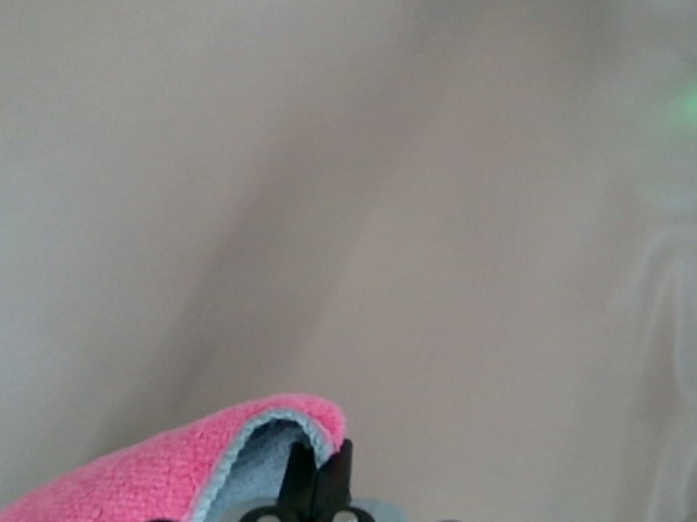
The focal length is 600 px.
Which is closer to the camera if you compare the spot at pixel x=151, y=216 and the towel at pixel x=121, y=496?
the towel at pixel x=121, y=496
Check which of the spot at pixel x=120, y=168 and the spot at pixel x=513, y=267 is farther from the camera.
the spot at pixel x=513, y=267
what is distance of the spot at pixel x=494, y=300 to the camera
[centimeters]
about 55.5 centimetres
